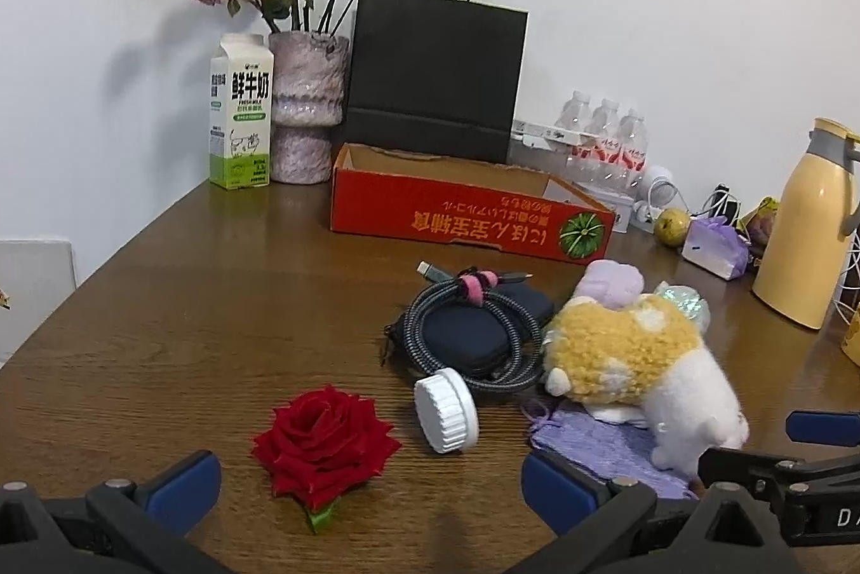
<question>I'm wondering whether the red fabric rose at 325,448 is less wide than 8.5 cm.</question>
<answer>Yes</answer>
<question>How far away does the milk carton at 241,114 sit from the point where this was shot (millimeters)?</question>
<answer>591 mm</answer>
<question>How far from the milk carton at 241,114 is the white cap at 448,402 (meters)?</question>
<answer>0.554 m</answer>
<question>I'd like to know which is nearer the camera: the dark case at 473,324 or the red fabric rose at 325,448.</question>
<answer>The red fabric rose</answer>
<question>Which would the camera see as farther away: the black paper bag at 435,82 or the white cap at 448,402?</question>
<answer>The black paper bag</answer>
